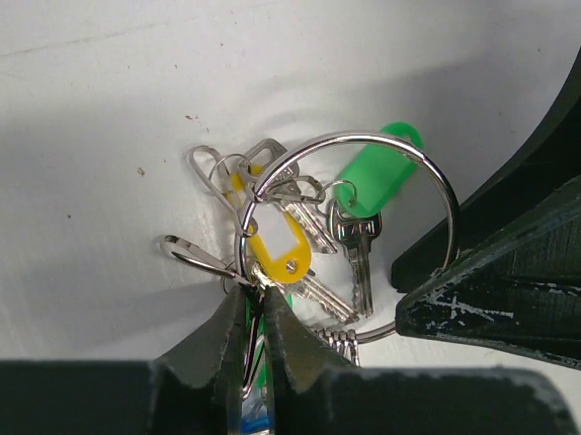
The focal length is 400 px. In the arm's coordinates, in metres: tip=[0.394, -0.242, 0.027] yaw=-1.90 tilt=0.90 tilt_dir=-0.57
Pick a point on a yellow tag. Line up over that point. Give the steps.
Yellow tag: pixel (277, 253)
Where the gripper would land: (257, 294)
Gap right in the image: about 0.008 m
Gap up in the image: about 0.016 m
Image right, in the arm's axes = (cos(yaw), sin(yaw)) = (cos(-1.90), sin(-1.90)) = (-0.323, -0.946)
Image up, in the arm's axes = (-sin(yaw), cos(yaw)) = (0.946, -0.323)
Move = gap right * image right + gap up * image up = 0.008 * (-0.323, -0.946) + 0.016 * (0.946, -0.323) = (0.013, -0.013) m
New position = tip + move = (0.394, -0.242) + (0.013, -0.013) = (0.407, -0.255) m
Distance to move = sqrt(0.013^2 + (-0.013)^2) = 0.018 m
Lined up before the move (within 0.02 m)? 0.018 < 0.02, so yes
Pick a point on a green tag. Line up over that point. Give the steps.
Green tag: pixel (379, 167)
Where the gripper would land: (257, 294)
Gap right in the image: about 0.053 m
Gap up in the image: about 0.051 m
Image right, in the arm's axes = (cos(yaw), sin(yaw)) = (cos(-1.90), sin(-1.90)) = (-0.323, -0.946)
Image up, in the arm's axes = (-sin(yaw), cos(yaw)) = (0.946, -0.323)
Move = gap right * image right + gap up * image up = 0.053 * (-0.323, -0.946) + 0.051 * (0.946, -0.323) = (0.031, -0.067) m
New position = tip + move = (0.394, -0.242) + (0.031, -0.067) = (0.425, -0.309) m
Distance to move = sqrt(0.031^2 + (-0.067)^2) = 0.074 m
Lined up before the move (within 0.02 m)? 0.074 >= 0.02, so no
